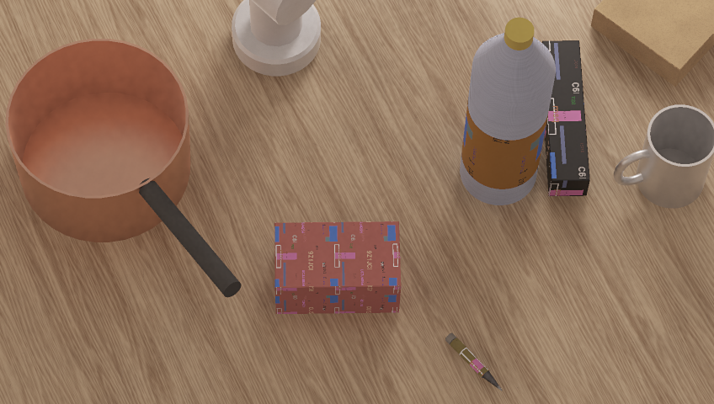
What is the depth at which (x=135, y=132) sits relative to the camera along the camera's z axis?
2.700m

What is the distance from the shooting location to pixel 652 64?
274.2 cm

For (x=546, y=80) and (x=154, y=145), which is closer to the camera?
(x=546, y=80)

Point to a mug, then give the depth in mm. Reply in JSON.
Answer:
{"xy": [672, 157], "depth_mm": 2697}

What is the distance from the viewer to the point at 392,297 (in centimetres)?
257.1

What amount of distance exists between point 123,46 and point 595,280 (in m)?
0.587

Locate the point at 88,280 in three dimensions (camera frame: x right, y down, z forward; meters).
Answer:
(-0.298, 0.087, 2.619)

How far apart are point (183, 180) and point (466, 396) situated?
0.400m

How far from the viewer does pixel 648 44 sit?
2724 mm

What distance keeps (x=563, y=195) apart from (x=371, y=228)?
242 mm

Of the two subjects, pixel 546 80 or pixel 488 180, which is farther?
pixel 488 180

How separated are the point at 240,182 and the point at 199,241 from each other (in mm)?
197

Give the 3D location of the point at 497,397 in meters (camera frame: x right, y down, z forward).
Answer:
(0.152, 0.213, 2.564)

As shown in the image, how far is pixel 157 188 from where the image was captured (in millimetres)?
2542

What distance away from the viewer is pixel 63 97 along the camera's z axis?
8.871ft

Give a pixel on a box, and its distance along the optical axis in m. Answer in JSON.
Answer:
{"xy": [337, 268], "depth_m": 2.553}

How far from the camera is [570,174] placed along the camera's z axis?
2.644 metres

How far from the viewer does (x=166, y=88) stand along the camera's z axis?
2656mm
